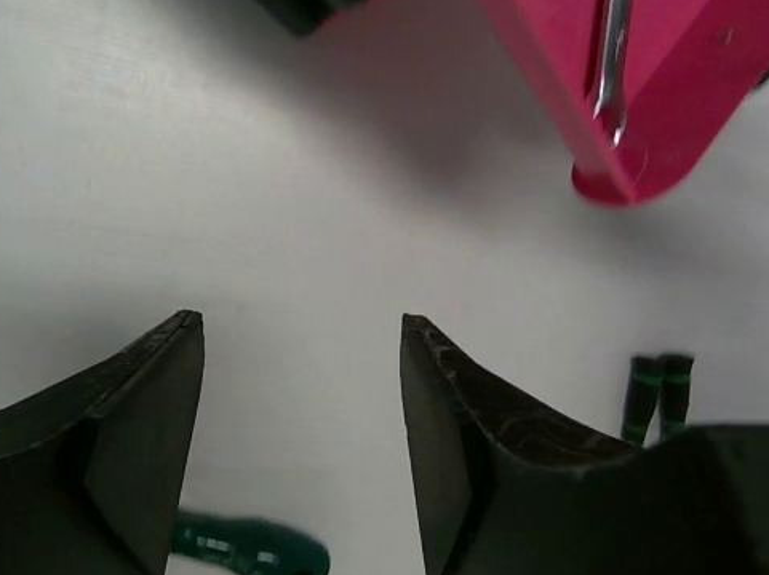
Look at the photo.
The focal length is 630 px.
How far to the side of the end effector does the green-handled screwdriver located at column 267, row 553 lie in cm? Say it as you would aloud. left: two centimetres
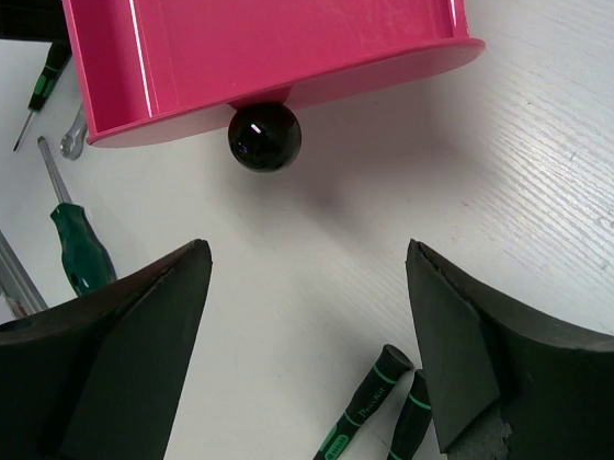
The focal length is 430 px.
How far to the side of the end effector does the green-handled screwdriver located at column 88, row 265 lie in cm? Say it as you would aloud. left: nineteen centimetres
